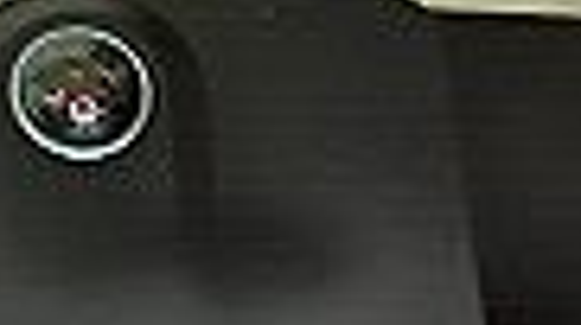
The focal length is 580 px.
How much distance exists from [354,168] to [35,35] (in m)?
0.142

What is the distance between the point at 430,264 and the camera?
0.263m

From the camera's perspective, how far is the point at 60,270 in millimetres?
235

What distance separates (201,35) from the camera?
0.867 feet

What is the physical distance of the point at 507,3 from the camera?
0.635 meters

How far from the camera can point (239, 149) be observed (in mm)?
258

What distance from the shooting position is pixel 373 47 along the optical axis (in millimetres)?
281

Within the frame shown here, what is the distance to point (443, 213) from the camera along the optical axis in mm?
270

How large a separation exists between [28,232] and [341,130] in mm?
136

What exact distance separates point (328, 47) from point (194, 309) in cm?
13.3

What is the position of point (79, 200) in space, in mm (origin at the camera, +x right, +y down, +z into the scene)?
(-83, 16, 241)

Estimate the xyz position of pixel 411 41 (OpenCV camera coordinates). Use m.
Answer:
(0.061, -0.060, 0.286)

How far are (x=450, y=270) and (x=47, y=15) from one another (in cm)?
20.4

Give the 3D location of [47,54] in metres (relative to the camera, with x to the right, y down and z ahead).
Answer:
(-0.093, -0.042, 0.238)

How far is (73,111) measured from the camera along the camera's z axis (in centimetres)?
23.5

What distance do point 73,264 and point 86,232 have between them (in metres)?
0.013

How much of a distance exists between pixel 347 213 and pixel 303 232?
0.022 metres

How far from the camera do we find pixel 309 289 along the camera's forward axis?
251 millimetres
